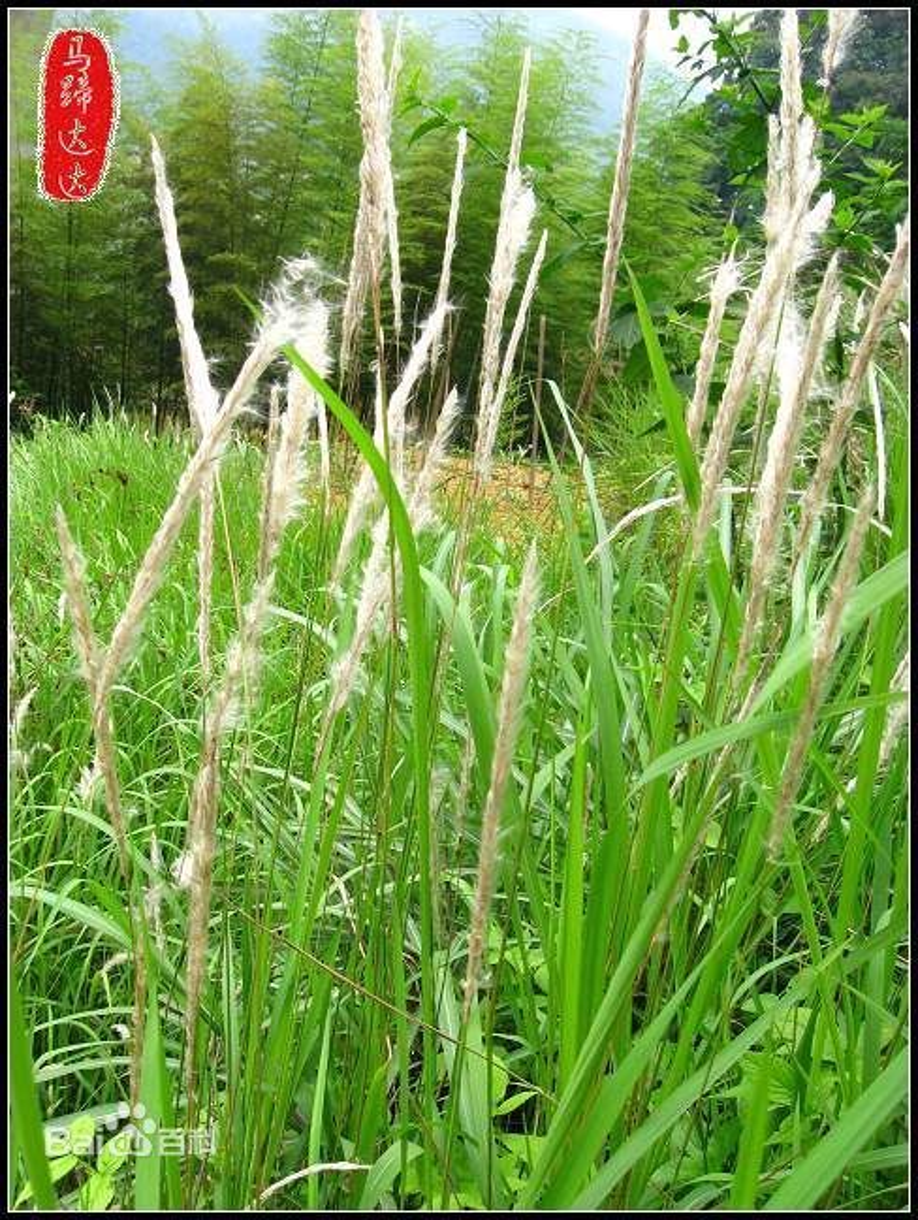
The distance separating the spot at pixel column 606, row 914 and the white feathery plume located at column 192, row 388 is roughly 25.5 cm.
The white feathery plume located at column 192, row 388 has a depth from the camera of 56.6 cm.
The camera sees the spot at pixel column 606, row 914 at a depth of 59.9 cm.
The distance between the camera and the spot at pixel column 202, row 831 comes out to 49.5 cm.
